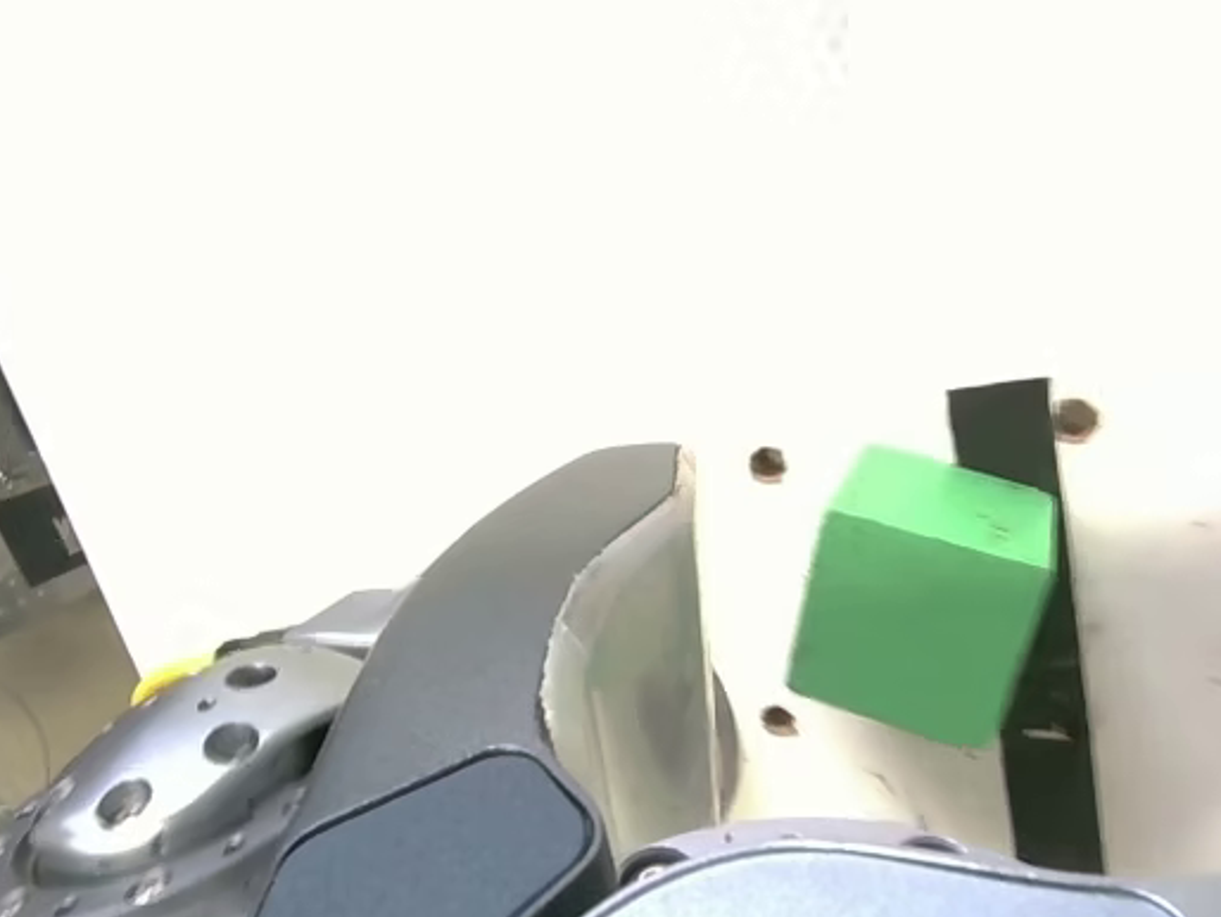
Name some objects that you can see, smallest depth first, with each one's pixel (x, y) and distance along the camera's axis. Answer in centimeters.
green cube: [930, 583]; 16.3 cm
black tape strip: [1006, 431]; 18.8 cm

